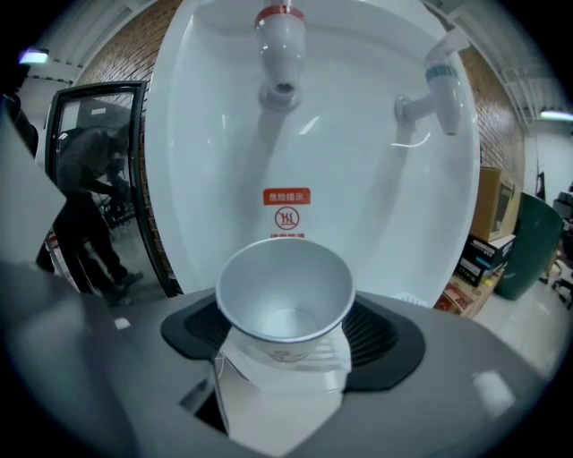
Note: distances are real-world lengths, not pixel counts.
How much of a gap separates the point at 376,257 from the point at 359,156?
0.206m

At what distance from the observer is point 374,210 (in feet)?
0.750

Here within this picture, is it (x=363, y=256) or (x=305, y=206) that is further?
(x=363, y=256)

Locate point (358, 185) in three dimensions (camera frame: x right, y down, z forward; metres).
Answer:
(0.125, -0.072, 0.217)

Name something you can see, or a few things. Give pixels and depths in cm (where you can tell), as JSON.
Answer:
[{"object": "red tap", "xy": [279, 37]}, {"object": "blue tap", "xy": [440, 85]}, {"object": "cup", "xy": [285, 295], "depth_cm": 9.8}]

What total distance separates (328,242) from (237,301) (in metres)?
0.205

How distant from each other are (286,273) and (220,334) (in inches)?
2.34

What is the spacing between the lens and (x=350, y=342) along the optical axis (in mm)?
61

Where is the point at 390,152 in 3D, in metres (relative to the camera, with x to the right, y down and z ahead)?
(0.188, -0.135, 0.194)

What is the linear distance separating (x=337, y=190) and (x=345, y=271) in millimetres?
178

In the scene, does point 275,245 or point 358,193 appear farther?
point 358,193

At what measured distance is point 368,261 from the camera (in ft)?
0.858

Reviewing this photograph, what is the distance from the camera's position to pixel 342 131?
0.190 meters

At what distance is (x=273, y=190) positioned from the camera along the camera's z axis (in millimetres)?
226

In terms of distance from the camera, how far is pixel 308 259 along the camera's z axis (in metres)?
0.095

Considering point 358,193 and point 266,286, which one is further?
point 358,193

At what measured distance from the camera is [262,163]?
21.3cm

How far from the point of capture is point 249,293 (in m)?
0.089
